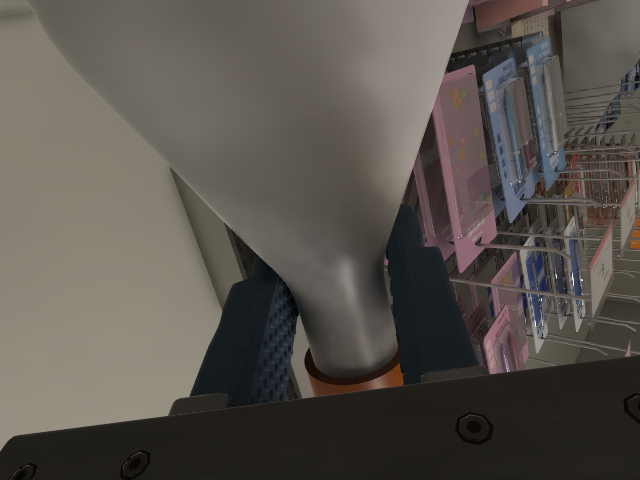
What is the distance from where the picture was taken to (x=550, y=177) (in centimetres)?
61.4

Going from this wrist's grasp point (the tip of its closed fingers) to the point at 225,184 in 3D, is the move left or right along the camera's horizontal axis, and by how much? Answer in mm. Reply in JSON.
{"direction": "left", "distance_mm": 30}

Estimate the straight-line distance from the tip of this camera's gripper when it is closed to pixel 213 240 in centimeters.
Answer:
44.0

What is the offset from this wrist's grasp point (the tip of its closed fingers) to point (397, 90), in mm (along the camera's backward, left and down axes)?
(62, -9, -32)

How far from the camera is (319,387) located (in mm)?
129

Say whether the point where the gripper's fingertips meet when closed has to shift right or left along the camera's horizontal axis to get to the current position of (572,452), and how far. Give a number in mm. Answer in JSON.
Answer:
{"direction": "right", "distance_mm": 23}

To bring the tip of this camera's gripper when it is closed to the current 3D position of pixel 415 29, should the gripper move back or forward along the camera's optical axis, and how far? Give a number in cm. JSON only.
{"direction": "back", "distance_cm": 6.8}

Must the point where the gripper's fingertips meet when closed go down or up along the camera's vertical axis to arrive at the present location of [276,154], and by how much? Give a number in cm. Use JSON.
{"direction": "up", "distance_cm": 1.9}

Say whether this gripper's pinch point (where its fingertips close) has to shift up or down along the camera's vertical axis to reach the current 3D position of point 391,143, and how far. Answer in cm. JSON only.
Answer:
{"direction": "up", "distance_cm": 2.2}

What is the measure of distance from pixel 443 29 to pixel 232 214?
0.062m

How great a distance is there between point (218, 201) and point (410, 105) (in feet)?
0.165

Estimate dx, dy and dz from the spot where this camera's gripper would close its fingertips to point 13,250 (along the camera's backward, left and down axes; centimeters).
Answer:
(-29.2, 32.1, 1.0)

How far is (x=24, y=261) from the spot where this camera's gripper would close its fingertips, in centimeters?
43.6

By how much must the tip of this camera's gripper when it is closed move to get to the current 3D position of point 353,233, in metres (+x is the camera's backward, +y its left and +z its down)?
(0.050, 0.000, -0.002)

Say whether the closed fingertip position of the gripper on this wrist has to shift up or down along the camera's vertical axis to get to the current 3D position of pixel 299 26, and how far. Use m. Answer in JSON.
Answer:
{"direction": "up", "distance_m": 0.041}

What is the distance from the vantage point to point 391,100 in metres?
0.093

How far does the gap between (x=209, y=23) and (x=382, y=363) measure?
96 mm

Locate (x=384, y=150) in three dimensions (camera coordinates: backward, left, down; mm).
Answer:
(-97, -14, -20)

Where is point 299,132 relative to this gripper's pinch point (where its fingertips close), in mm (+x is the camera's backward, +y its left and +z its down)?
(60, 12, -24)

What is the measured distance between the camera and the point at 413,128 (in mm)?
99
